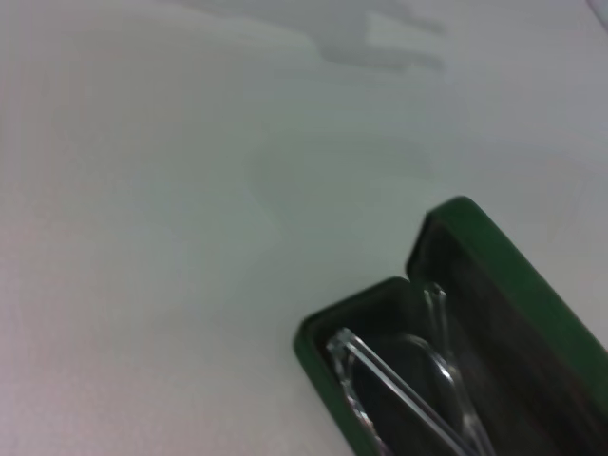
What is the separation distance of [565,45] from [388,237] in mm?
312

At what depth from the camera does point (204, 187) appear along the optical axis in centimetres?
29.8

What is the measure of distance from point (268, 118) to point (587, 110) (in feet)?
0.869

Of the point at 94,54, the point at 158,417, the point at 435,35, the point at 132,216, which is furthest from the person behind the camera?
the point at 435,35

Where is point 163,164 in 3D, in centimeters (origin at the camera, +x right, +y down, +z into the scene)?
(-7.6, -3.4, 30.0)

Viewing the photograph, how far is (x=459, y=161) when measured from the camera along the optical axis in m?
0.365

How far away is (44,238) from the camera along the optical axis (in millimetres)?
258

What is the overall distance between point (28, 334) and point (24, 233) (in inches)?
1.95

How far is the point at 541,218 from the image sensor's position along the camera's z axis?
0.357 meters

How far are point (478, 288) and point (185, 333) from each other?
4.86 inches

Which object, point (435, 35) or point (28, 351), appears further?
point (435, 35)

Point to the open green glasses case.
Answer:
[494,275]

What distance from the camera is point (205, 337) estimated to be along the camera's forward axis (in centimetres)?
25.0

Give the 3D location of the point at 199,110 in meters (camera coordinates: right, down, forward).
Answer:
(-0.063, -0.068, 0.330)

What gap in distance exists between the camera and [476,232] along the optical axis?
0.219 m

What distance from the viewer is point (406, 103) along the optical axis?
386 millimetres

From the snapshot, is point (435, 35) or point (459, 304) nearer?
point (459, 304)

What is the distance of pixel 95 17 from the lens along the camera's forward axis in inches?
14.01
